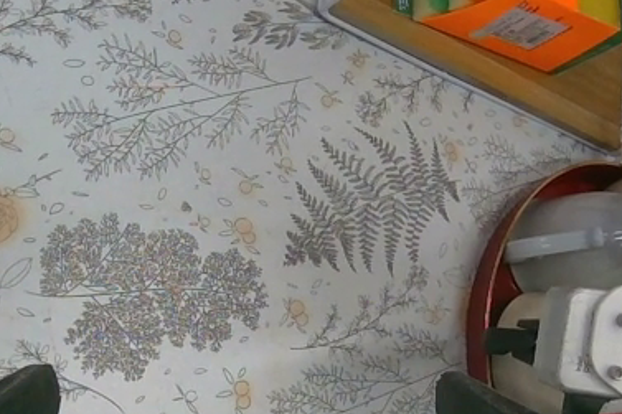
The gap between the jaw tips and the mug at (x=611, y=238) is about 362 mm.
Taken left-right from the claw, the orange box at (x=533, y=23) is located 191 mm to the right.
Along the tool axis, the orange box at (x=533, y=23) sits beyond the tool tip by 344 mm.
